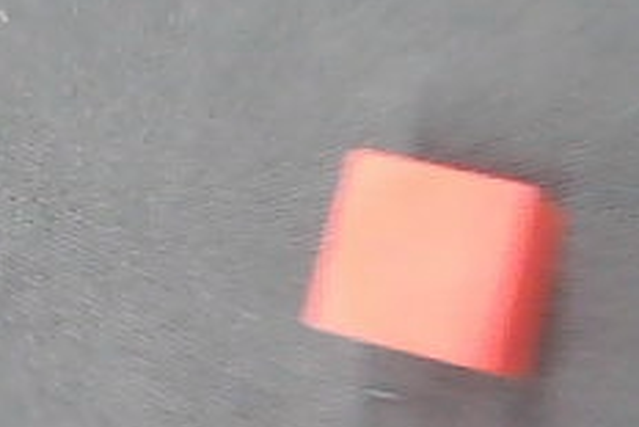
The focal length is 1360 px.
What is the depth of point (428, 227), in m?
0.254
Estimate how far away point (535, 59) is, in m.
0.293
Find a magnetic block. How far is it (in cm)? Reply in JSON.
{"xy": [436, 257], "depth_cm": 25.3}
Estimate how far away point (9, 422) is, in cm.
29.9
